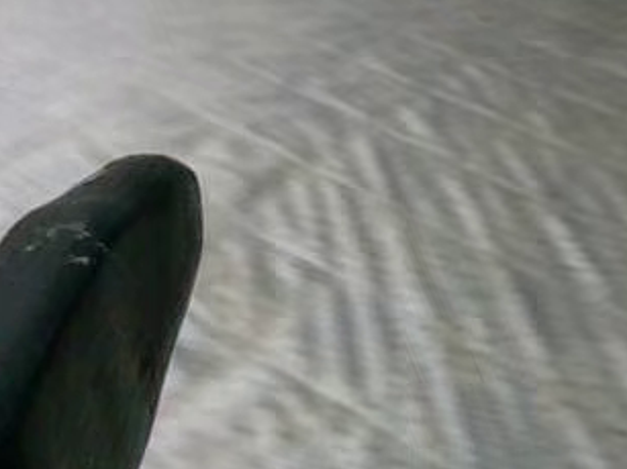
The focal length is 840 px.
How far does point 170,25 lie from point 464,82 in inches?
12.28

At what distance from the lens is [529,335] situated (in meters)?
0.582

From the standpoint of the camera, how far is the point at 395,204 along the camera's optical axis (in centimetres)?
68.2

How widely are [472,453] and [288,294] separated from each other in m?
0.173

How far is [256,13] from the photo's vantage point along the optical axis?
90.4 centimetres

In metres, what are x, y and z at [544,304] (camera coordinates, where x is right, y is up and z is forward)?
(0.170, -0.053, 0.605)

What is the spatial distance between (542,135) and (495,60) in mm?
137

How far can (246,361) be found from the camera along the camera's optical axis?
55.8 cm

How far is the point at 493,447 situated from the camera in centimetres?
51.5

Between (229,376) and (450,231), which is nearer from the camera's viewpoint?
(229,376)

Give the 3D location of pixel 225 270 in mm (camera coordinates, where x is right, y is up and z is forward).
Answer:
(-62, -25, 619)

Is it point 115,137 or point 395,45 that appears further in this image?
point 395,45

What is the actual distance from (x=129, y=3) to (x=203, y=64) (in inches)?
5.68

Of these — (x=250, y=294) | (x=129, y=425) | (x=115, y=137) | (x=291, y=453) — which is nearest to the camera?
(x=129, y=425)

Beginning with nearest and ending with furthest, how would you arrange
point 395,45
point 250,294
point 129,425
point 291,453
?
point 129,425 < point 291,453 < point 250,294 < point 395,45

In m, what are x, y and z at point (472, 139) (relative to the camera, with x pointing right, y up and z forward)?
(0.148, 0.087, 0.755)

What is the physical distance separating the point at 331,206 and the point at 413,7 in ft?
1.220

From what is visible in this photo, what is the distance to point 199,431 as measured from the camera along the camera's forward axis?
51.9 cm

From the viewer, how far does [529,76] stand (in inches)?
33.35

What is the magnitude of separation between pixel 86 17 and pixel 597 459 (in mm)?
656

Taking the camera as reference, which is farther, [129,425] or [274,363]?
[274,363]

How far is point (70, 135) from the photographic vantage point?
2.380 feet

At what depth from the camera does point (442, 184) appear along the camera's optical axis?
703 millimetres
